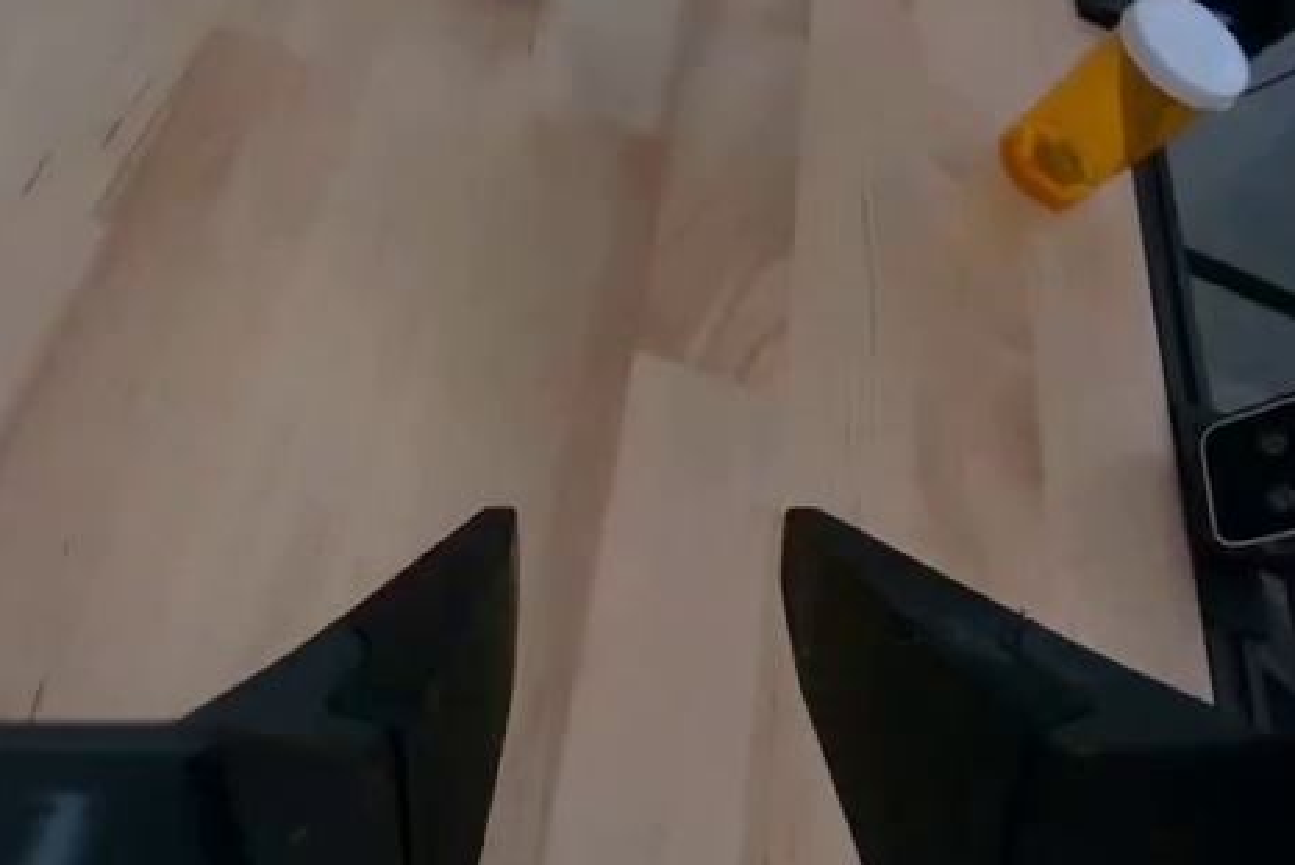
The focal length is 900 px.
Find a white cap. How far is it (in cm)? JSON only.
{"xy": [1179, 43], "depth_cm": 28.9}
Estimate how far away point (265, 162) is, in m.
0.24
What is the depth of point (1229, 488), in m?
0.28
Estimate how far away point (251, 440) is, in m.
0.21
